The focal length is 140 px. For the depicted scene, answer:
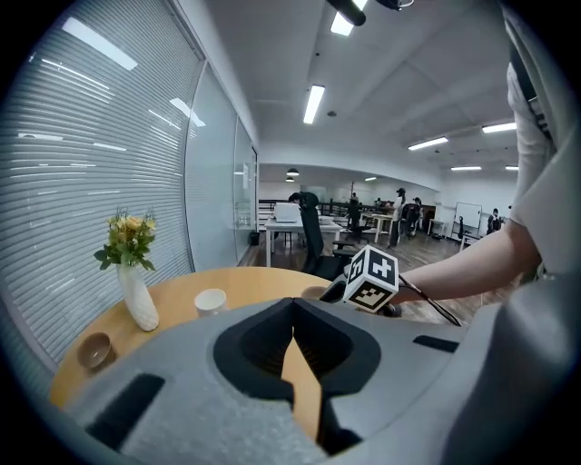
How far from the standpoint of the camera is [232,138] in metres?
1.66

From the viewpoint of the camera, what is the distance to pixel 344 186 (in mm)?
4842

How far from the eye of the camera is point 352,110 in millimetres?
2594

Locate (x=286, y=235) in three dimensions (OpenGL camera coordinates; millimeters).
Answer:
(-77, -87, -3497)

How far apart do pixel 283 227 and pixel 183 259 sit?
3.670 feet

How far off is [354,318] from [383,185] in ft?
20.50

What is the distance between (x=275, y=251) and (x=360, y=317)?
280.9 centimetres

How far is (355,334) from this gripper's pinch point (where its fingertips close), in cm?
6.1

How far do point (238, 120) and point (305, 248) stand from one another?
2.75 m

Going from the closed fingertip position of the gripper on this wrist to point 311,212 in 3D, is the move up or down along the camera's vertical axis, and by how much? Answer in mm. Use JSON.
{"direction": "up", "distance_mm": 234}

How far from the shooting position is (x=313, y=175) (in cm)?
468.9

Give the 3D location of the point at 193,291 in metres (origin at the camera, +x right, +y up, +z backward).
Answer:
(-0.370, -0.232, -0.444)

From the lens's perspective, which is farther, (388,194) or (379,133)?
(388,194)

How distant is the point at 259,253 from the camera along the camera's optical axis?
2.69m

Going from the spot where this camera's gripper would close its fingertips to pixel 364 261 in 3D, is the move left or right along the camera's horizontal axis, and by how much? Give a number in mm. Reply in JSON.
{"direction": "right", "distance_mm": 112}

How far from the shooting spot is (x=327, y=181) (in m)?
4.78

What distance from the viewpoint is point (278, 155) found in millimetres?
3740

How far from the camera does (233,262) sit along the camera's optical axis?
2.01 meters

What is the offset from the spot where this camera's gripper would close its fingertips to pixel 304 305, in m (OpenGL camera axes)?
(0.003, -0.001, 0.016)

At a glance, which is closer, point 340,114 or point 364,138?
point 340,114

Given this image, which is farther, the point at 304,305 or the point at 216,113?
the point at 216,113

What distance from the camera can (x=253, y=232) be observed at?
3225mm

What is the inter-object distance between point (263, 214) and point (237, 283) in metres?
4.08

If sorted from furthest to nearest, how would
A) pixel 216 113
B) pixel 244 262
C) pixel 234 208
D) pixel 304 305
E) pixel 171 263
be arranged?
pixel 244 262 → pixel 234 208 → pixel 216 113 → pixel 171 263 → pixel 304 305

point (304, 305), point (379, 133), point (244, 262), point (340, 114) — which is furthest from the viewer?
point (379, 133)

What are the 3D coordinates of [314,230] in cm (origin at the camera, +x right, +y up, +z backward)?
(23.1, 1.9, -124.4)

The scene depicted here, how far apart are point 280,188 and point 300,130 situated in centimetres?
204.6
